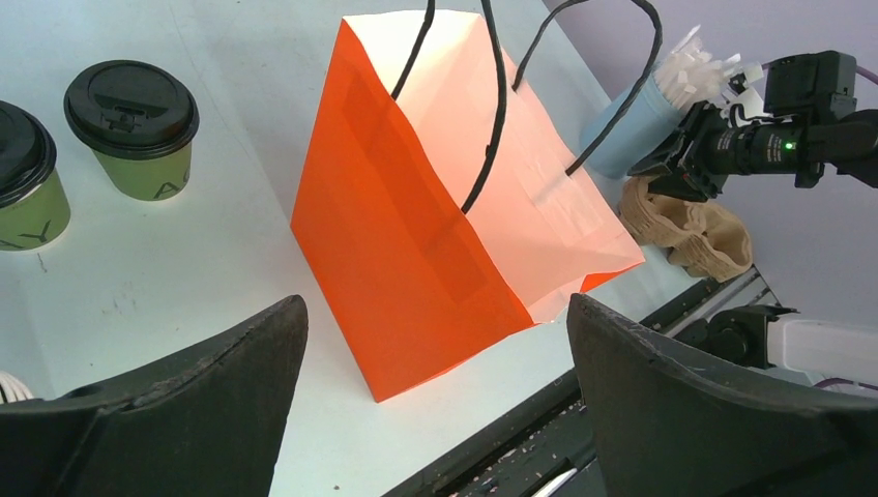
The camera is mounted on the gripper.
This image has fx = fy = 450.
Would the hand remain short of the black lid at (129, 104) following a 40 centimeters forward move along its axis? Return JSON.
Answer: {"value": false}
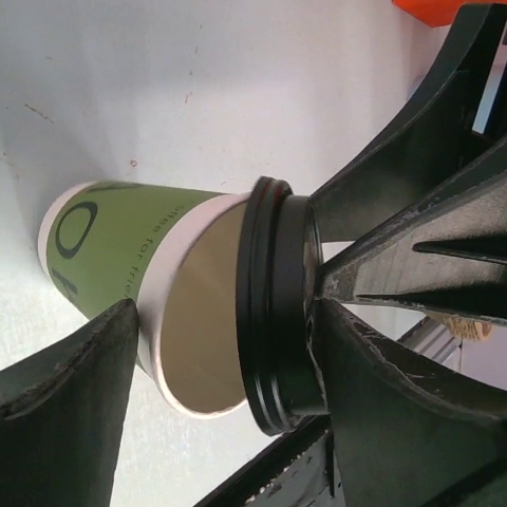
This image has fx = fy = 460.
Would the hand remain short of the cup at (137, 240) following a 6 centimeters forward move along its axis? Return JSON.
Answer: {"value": false}
